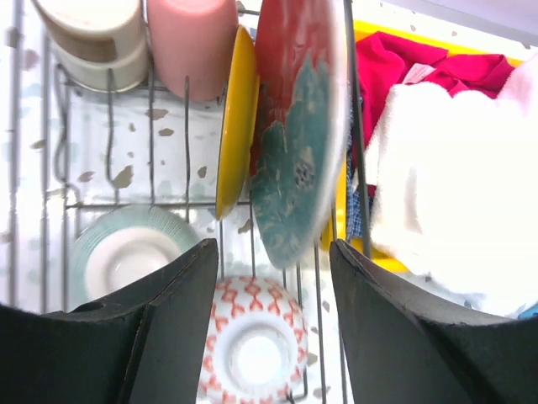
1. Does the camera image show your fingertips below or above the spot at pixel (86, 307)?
Above.
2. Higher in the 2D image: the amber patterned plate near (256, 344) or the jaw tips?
The jaw tips.
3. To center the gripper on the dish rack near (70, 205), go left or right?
Left.
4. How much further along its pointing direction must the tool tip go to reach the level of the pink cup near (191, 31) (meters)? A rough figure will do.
0.16m.
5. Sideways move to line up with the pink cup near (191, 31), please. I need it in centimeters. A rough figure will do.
6cm to the left.
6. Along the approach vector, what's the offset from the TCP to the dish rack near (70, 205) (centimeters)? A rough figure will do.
11cm.
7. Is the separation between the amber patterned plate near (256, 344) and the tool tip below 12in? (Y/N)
Y.
